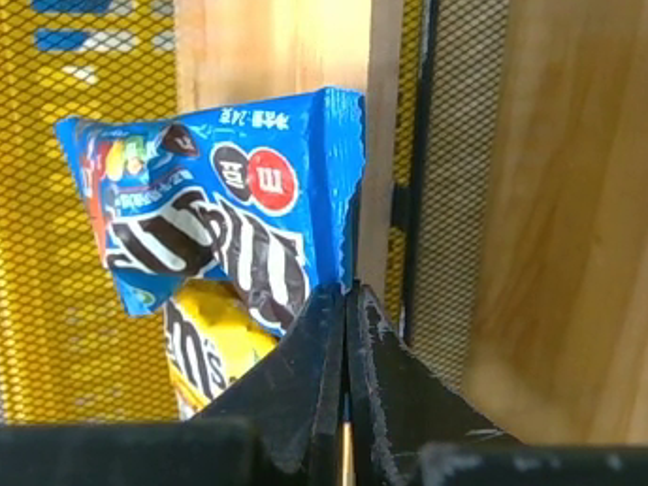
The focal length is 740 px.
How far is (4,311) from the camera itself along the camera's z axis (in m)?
0.324

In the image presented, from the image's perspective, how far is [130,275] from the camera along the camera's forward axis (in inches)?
8.15

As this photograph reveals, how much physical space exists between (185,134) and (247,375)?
0.274 feet

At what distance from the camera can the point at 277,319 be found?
0.533 ft

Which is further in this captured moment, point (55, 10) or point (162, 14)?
point (162, 14)

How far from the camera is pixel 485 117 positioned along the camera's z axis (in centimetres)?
36.6

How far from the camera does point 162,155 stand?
17.5 cm

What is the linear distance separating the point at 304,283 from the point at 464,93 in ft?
0.851

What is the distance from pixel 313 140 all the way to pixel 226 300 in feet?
0.307

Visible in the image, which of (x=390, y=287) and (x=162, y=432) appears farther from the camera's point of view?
(x=390, y=287)

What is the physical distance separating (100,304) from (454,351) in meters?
0.190

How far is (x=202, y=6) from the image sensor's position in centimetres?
23.7

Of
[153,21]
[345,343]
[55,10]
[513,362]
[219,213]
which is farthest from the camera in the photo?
[513,362]

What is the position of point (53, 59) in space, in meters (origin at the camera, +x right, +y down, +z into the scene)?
(-0.111, -0.076, 0.305)

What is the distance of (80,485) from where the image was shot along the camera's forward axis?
3.3 centimetres

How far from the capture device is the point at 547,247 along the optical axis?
329 mm

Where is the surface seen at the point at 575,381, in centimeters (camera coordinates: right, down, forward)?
(11.1, 6.1, 32.5)

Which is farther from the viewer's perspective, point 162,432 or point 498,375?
point 498,375

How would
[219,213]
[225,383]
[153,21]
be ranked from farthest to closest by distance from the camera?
[153,21], [225,383], [219,213]

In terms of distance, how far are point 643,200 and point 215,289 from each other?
16.5 cm

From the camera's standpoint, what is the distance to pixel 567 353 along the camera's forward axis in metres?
0.328

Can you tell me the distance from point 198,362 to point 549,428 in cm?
19.4

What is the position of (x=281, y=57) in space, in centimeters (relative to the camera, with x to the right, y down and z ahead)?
(-1.0, -4.6, 18.3)
